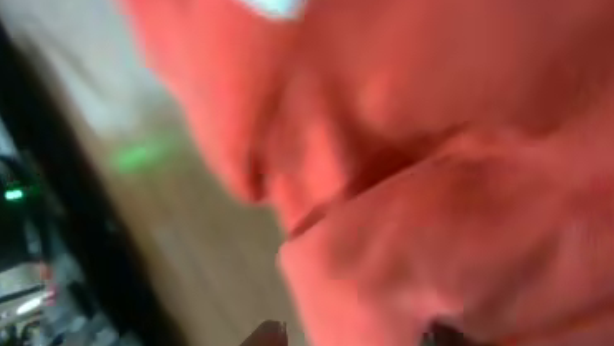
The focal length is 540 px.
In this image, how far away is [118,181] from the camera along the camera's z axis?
0.306m

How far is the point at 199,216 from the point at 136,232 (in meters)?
0.073

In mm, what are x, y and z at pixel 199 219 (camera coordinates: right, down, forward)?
(-49, 21, 255)

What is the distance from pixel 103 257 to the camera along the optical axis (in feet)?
1.097

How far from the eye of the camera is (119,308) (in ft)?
1.071

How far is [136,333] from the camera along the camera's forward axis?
32.2 cm

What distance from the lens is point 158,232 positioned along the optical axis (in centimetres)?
29.1

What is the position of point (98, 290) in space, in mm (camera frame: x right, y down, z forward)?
(-119, 67, 322)

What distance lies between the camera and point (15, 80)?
0.358 m

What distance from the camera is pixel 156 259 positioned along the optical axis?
30.4 cm

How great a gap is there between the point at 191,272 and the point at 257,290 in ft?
0.179

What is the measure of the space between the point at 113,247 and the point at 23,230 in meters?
0.050

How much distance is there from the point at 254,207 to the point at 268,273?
1.17 inches

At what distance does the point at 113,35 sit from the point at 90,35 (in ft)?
0.079

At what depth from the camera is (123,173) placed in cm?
29.7

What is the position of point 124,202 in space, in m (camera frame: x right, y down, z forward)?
(-0.100, 0.016, 0.309)

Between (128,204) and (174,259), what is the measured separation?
46mm

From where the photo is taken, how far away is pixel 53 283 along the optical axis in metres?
0.348
